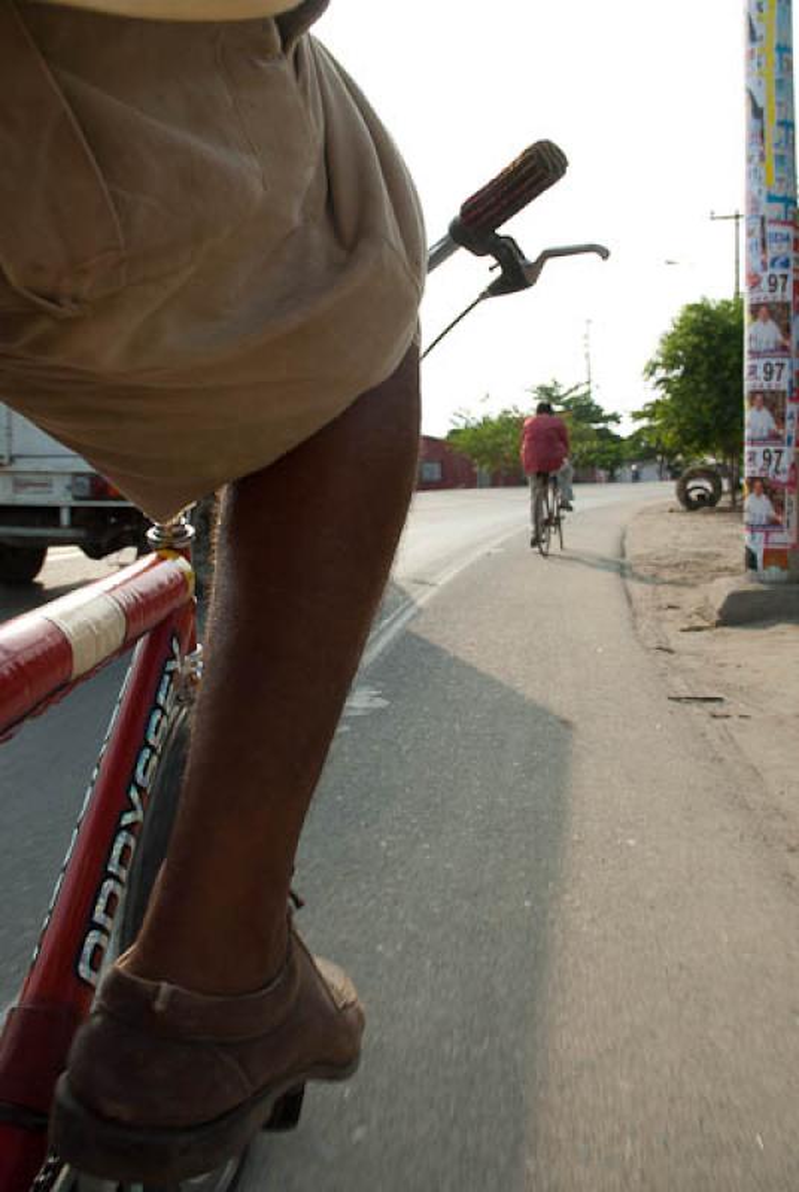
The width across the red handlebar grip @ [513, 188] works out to 3 cm.
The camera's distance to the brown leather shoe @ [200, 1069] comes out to 113 cm.
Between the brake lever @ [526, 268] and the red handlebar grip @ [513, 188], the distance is 10 cm.
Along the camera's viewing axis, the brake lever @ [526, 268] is 145 cm out.
